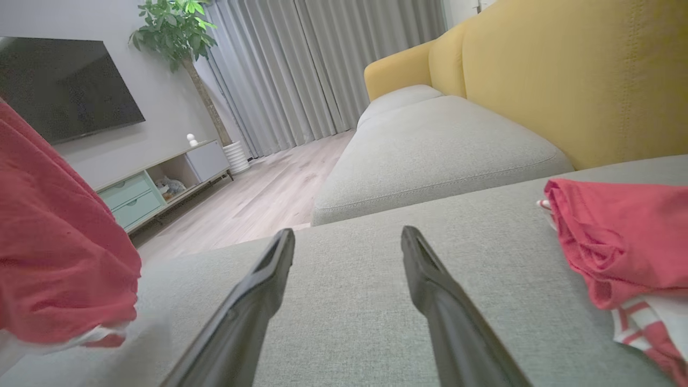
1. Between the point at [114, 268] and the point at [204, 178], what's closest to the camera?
The point at [114, 268]
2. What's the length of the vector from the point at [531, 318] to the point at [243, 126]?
4.17 metres
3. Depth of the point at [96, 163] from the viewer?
2.02 metres
